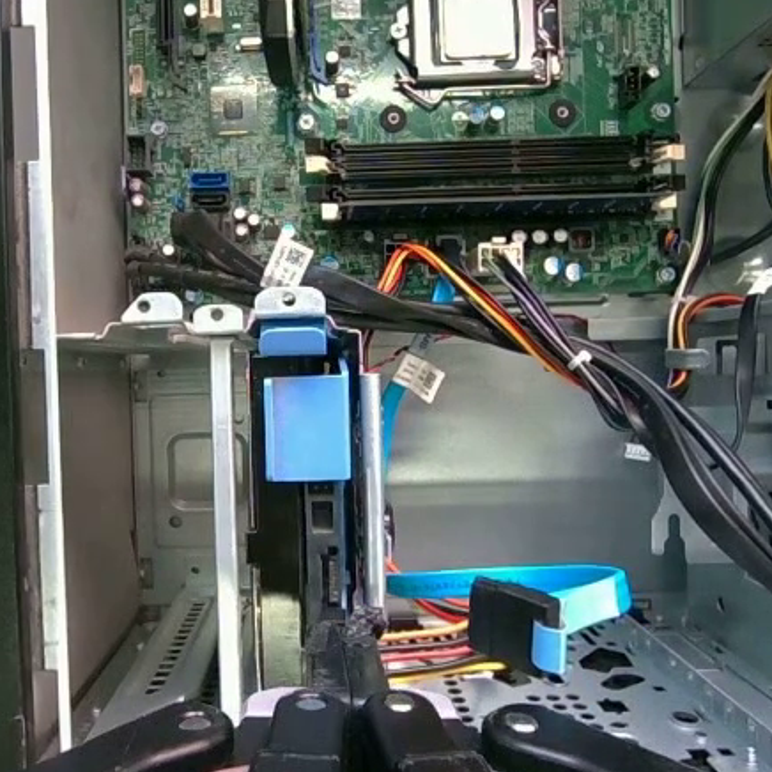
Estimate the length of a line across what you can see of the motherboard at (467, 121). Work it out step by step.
Physical size ≈ 24.3 cm
Opposite edges: (126, 121), (673, 121)
Apparent size = 673 - 126 = 547 px
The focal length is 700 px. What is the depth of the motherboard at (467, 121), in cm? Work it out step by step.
Distance = focal length * physical size / apparent size = 700 * 24.3 / 547 = 31.1 cm
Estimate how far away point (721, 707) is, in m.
0.228
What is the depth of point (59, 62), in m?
0.242
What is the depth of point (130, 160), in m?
0.307
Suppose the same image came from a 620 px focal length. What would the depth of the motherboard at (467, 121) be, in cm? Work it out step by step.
Distance = focal length * physical size / apparent size = 620 * 24.3 / 547 = 27.5 cm
